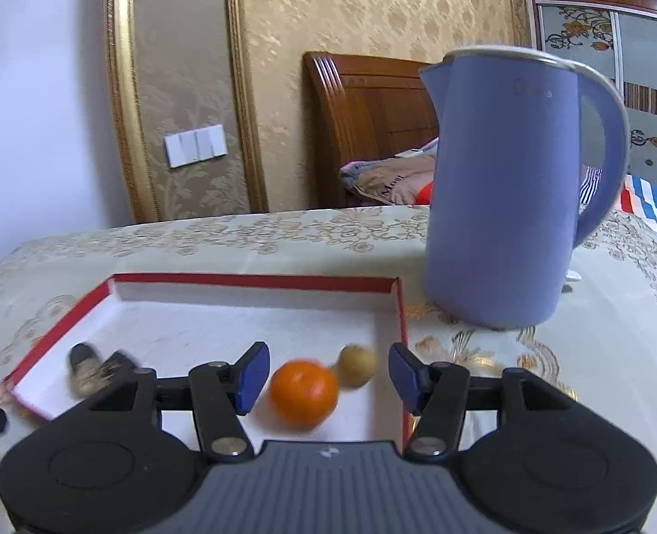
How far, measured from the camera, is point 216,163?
0.935 metres

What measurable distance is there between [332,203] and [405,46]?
2.848 ft

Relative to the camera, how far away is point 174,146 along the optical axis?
2.727 ft

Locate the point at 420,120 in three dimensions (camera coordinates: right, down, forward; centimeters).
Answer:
(39.5, -63.1, 133.8)

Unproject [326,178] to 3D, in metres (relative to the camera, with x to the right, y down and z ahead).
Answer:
(-0.007, -0.312, 1.173)

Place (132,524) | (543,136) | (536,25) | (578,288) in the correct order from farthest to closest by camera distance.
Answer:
(536,25) → (578,288) → (543,136) → (132,524)

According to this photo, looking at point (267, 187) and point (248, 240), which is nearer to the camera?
point (248, 240)

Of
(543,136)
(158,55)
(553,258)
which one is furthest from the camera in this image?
(158,55)

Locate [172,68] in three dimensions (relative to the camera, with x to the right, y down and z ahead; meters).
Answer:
(-0.430, -0.545, 0.748)

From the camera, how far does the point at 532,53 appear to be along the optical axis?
0.179 metres

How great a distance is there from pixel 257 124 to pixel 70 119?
60.0cm

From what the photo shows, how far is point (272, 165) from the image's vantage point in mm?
1099

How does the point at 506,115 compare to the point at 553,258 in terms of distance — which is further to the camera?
the point at 553,258

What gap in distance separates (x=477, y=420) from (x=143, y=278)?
1.137ft

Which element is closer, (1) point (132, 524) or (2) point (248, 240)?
(1) point (132, 524)

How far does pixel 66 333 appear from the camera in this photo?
0.883 feet

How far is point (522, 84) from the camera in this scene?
0.634ft

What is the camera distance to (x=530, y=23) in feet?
6.268

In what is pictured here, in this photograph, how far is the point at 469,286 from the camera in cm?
27.6

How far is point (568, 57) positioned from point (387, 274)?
3553 millimetres

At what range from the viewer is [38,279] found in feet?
1.397

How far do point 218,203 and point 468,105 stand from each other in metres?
0.882

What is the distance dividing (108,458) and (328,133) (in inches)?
46.22
